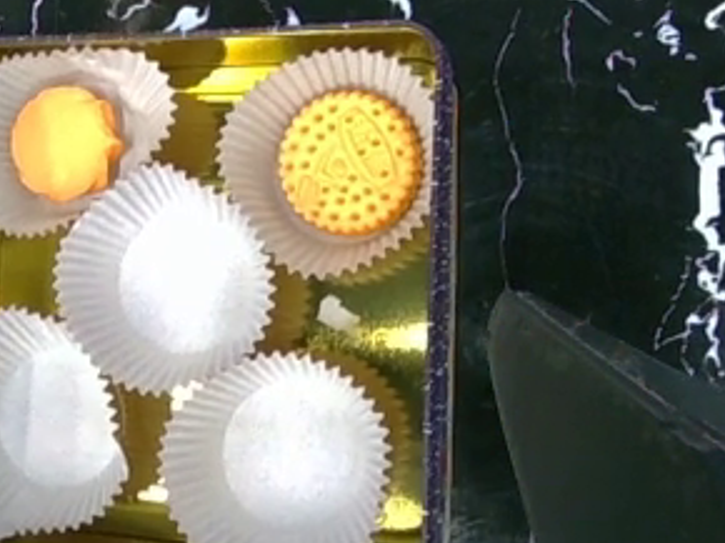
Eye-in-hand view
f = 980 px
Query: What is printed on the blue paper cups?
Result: The paper cups are white, not blue, and have no visible print.
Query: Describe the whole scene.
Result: A shiny gold tin sits on a black surface with white marble-like veins. Inside it are white pleated paper cups, some empty and some holding golden-orange biscuits. A dark gripper part reaches in from the lower right.
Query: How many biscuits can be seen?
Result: Two biscuits.
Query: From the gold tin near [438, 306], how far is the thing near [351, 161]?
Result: 2.6 in
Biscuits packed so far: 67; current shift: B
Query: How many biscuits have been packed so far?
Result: 67 biscuits.
